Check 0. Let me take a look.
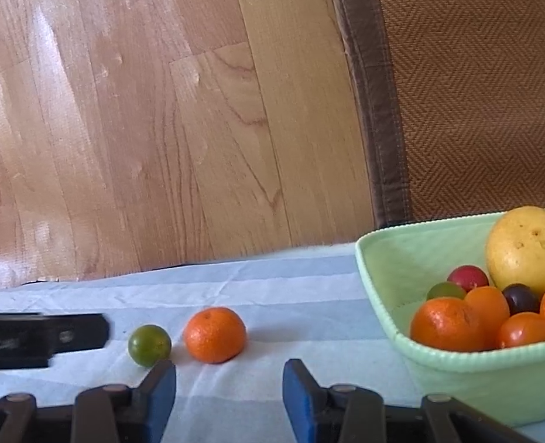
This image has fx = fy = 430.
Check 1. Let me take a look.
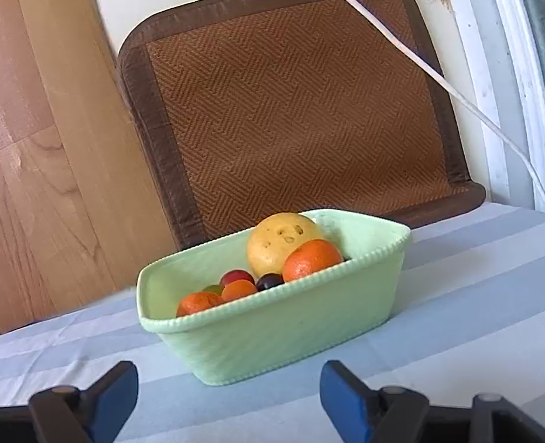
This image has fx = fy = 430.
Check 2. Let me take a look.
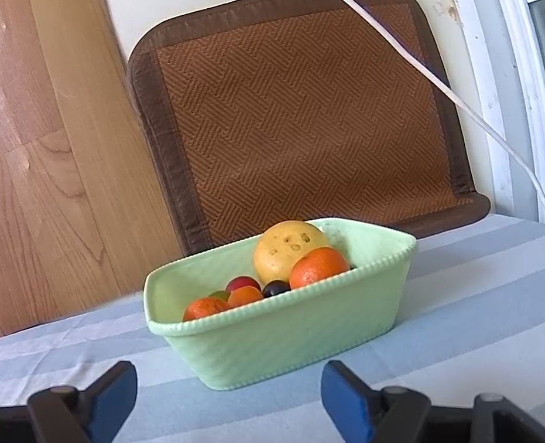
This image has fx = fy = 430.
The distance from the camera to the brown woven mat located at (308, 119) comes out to 50.0 centimetres.
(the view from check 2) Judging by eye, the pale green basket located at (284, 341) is 23.6 centimetres from the camera.
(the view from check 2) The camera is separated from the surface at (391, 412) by 8.0 centimetres.
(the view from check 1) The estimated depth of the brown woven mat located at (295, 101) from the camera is 49.2 centimetres.
